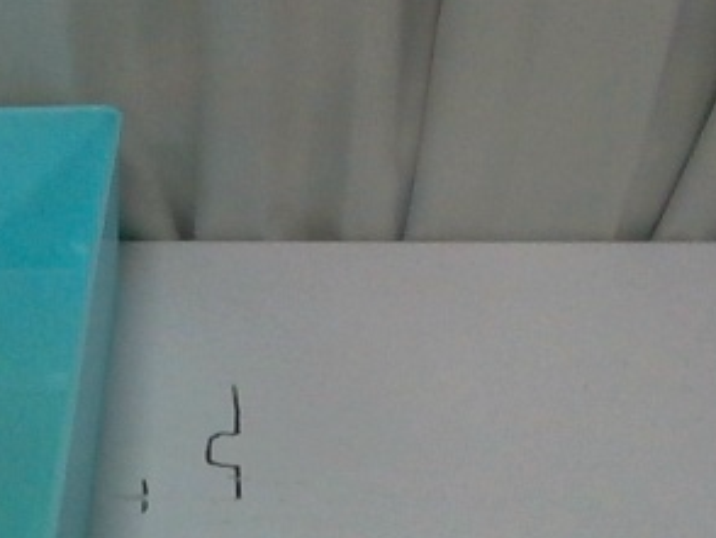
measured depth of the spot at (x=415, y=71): 530 mm
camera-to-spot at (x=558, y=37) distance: 514 mm
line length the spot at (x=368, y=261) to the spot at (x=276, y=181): 73 mm
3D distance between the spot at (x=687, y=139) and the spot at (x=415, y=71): 172 mm
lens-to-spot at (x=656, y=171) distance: 592 mm
